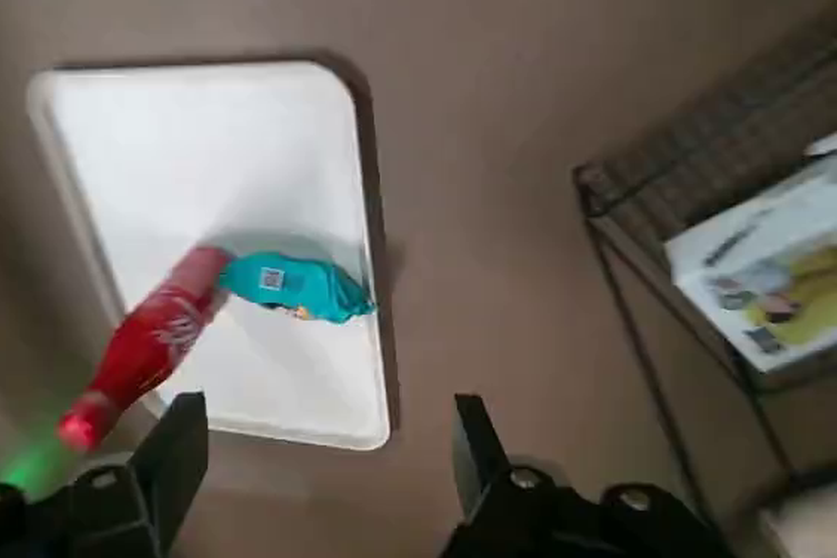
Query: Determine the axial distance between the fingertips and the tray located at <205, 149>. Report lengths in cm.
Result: 30.1 cm
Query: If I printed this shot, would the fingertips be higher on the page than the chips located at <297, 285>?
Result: no
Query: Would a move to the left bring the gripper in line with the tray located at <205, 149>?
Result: yes
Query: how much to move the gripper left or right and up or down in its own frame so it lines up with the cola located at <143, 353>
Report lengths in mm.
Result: 142 mm left, then 69 mm down
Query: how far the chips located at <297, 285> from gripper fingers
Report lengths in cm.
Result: 29.7 cm
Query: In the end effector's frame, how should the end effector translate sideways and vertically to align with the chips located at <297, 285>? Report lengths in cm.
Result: 4.5 cm left, then 3.8 cm down
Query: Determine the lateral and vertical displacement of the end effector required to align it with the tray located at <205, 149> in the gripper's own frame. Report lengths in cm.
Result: 11.6 cm left, then 6.8 cm up
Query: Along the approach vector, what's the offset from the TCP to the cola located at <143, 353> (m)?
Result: 0.224 m
